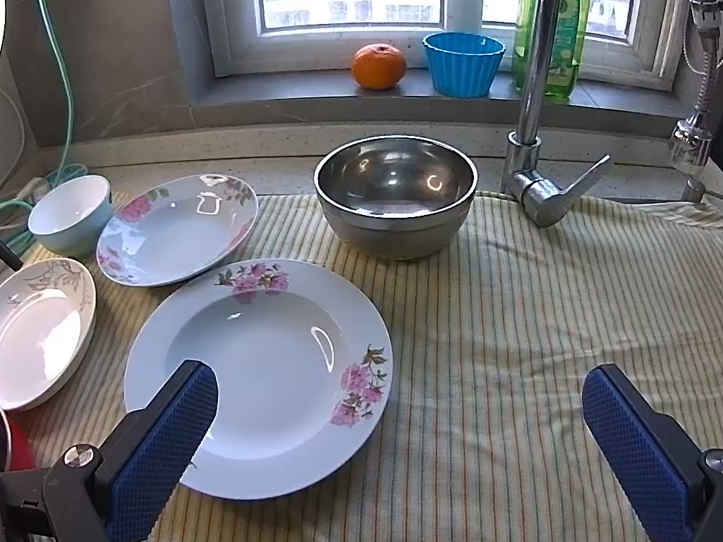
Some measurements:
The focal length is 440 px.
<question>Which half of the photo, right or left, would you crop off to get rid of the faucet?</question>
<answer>right</answer>
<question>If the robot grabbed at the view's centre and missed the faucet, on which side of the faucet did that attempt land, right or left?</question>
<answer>left</answer>
